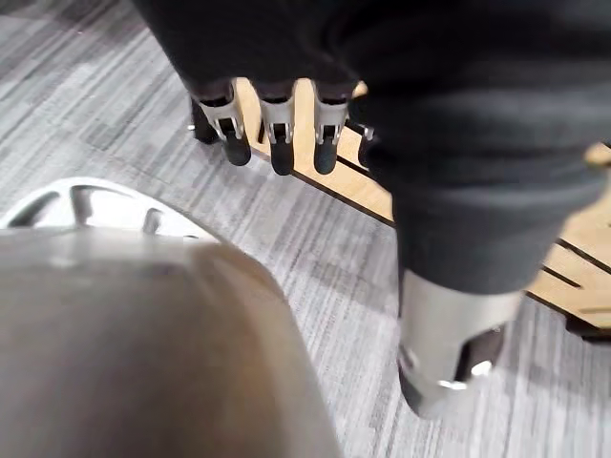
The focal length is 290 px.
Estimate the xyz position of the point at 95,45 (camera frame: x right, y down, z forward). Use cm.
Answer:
(-49.5, -43.8, 65.4)

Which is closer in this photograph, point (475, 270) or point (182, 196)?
point (475, 270)

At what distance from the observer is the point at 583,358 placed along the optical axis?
0.84 meters

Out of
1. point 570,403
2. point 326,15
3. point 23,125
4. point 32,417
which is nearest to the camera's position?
point 326,15

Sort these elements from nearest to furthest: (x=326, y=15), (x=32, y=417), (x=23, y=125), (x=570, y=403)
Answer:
(x=326, y=15)
(x=32, y=417)
(x=23, y=125)
(x=570, y=403)

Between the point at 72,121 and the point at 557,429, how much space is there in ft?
4.51

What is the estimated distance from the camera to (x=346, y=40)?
0.188 feet

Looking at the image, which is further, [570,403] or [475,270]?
[570,403]

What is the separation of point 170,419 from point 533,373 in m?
0.99

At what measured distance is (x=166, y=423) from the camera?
0.309 feet

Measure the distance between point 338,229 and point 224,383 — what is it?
23.82 inches

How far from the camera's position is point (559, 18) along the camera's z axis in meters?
0.04

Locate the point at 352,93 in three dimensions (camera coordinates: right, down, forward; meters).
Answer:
(0.016, -0.060, 0.119)

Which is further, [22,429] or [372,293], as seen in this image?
[372,293]

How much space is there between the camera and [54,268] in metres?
0.14

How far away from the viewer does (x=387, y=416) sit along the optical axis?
658 millimetres

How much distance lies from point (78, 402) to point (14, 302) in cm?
5.5

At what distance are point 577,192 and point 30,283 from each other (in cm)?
18.7

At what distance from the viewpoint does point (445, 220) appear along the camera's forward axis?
0.06 m

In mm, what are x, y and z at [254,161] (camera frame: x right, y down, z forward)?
(-141, -181, 687)

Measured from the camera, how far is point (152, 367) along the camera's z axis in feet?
0.35

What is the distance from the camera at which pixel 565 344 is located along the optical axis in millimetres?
833
